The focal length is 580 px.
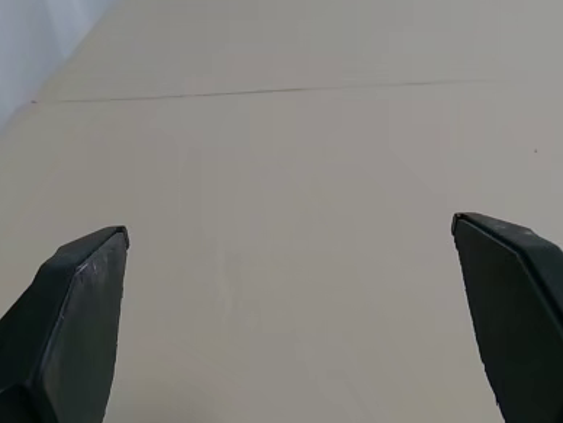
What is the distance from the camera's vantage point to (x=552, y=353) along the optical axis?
3.38 inches

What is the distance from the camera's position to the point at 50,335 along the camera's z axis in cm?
8.3

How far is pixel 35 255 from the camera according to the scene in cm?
34.1

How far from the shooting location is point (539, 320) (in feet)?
0.295

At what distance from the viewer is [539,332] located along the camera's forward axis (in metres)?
0.090

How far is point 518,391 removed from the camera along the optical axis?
3.75 inches

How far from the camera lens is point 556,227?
33.8 cm

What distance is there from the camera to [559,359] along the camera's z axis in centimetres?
8.4

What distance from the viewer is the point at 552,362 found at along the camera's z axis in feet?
0.281
